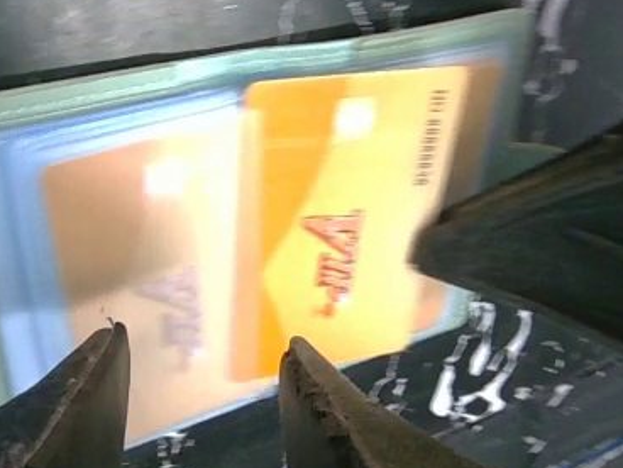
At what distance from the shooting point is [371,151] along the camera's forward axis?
0.613 feet

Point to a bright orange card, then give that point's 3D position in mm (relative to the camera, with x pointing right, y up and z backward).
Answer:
(352, 231), at (10, 1, -196)

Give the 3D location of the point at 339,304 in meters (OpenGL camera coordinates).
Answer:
(0.007, -0.020, -0.207)

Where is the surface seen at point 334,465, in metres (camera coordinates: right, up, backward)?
(0.002, -0.027, -0.087)

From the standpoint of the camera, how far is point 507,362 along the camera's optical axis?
0.292m

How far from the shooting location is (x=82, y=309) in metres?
0.165

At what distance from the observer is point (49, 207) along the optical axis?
149 millimetres

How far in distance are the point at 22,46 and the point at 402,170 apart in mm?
100

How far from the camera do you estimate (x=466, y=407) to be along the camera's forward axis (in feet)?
0.966

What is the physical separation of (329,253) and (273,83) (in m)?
0.051

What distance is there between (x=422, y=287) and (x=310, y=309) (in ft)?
0.130

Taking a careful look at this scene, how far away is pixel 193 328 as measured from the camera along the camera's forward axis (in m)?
0.185

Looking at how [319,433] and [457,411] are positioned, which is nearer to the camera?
[319,433]

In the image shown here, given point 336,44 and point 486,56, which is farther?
point 486,56

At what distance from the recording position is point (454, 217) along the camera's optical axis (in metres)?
0.192

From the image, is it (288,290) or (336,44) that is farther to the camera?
(288,290)

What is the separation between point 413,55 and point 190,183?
64 millimetres

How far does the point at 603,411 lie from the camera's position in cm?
36.2
